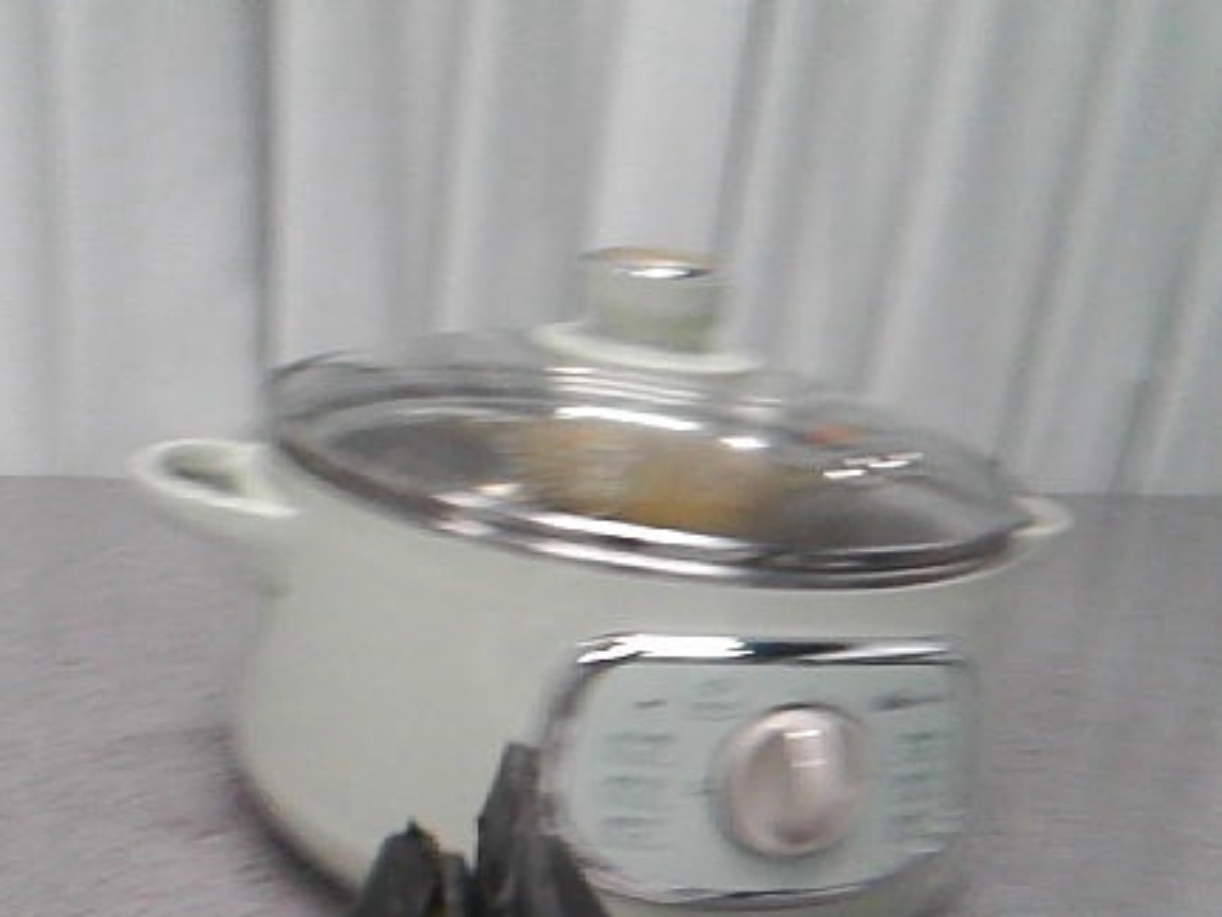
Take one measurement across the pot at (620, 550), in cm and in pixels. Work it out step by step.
Actual size ≈ 25.3 cm
Opposite edges: (150, 447), (975, 718)
Size in pixels = √((975 − 150)² + (718 − 447)²) = 868 px
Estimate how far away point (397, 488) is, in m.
0.356
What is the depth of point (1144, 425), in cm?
106.0
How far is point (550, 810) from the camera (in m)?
0.353
